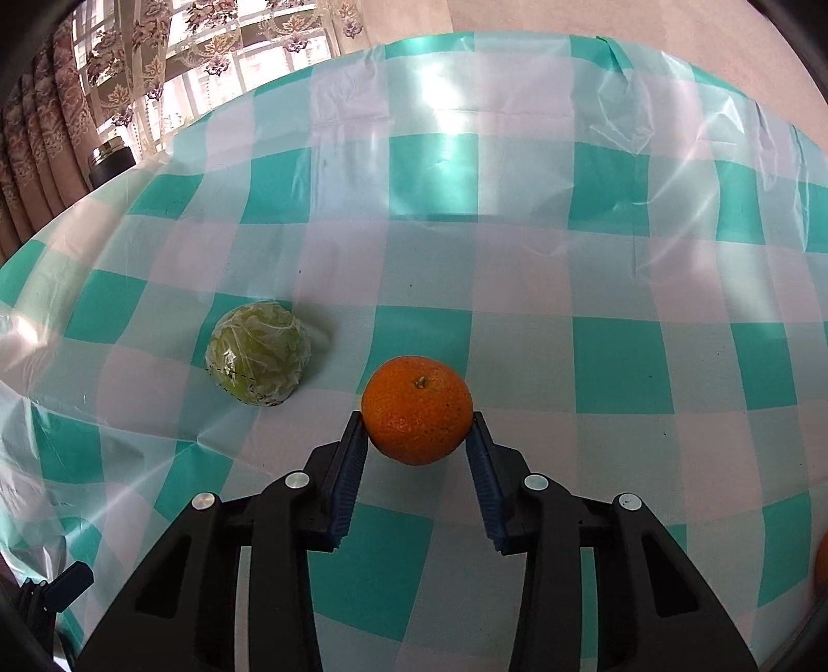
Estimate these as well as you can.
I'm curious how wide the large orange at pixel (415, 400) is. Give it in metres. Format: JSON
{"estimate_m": 0.038}
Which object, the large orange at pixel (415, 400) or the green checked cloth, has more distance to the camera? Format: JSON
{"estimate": "green checked cloth"}
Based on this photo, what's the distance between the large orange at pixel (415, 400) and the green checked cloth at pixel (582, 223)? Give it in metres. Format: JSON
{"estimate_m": 0.148}
